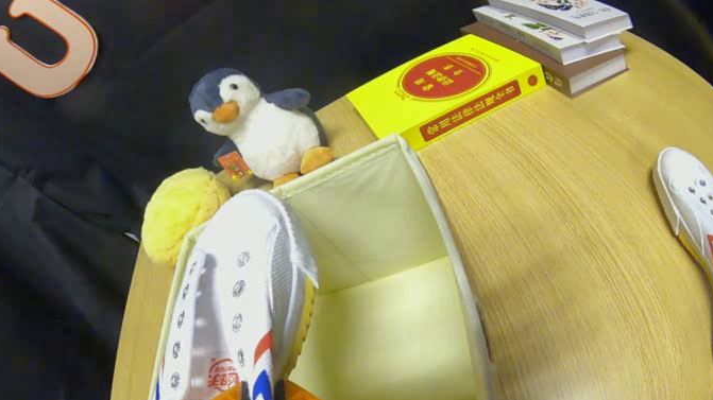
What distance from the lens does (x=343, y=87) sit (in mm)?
703

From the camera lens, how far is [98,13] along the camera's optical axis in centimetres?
44.9

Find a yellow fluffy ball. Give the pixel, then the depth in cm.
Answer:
(184, 210), 44.9 cm

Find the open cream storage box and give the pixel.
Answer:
(468, 305)

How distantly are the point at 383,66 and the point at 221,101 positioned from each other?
1.288ft

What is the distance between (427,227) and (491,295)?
0.092m

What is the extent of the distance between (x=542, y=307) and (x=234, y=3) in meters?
0.697

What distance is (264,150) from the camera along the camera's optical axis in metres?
0.466

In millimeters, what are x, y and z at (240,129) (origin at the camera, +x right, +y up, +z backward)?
(-154, 115, -455)

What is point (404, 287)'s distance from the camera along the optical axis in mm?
325

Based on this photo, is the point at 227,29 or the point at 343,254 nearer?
the point at 343,254

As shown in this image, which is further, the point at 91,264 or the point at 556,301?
the point at 91,264

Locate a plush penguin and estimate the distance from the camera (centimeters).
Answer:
(259, 125), 45.5 centimeters

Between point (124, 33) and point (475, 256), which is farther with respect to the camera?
point (124, 33)

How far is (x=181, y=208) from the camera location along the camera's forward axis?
449 millimetres

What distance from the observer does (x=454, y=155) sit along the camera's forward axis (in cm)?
42.5

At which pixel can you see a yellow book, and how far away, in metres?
(447, 90), 0.455 metres

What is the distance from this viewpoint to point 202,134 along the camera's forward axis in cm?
71.3

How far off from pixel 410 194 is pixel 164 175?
71.9 cm

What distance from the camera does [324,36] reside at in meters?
0.619

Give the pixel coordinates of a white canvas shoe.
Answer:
(233, 314)

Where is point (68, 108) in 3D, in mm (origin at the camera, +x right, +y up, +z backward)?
(-618, 272, -566)

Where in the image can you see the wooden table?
(579, 272)
